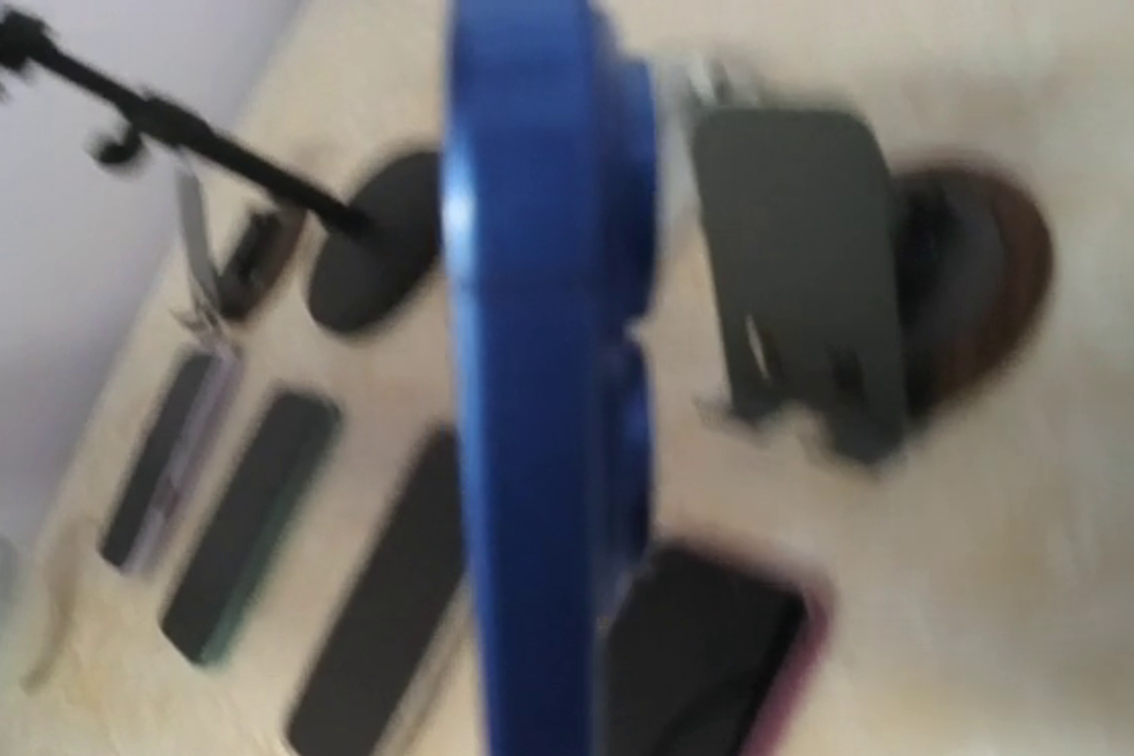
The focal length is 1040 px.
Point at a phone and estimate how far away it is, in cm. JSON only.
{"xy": [291, 442], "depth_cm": 50.3}
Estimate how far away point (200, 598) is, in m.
0.506
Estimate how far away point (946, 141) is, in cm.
30.5
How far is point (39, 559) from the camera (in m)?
0.739
